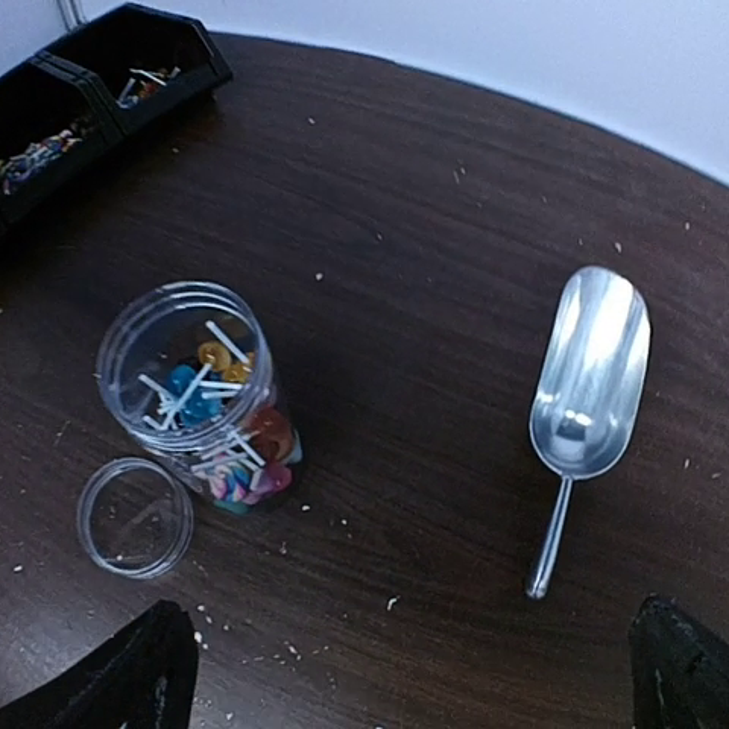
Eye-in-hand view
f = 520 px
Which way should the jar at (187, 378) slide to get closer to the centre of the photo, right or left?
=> right
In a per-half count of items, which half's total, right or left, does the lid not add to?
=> right
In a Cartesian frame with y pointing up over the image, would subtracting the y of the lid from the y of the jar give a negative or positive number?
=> positive
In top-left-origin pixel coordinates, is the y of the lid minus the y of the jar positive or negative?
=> positive
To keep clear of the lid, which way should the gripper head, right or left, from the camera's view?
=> right
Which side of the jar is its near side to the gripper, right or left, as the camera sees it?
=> right
